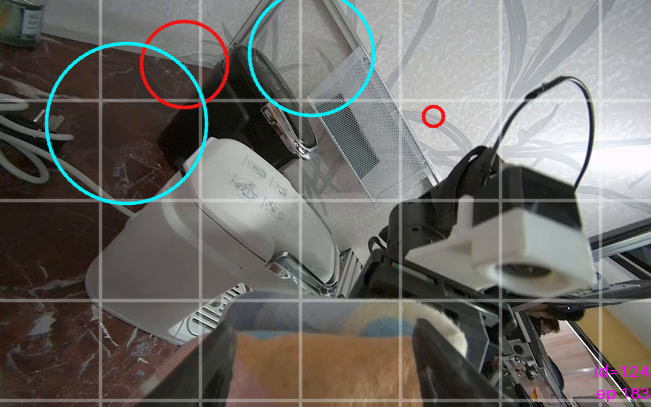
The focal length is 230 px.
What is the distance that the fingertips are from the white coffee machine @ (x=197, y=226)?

about 14.7 cm

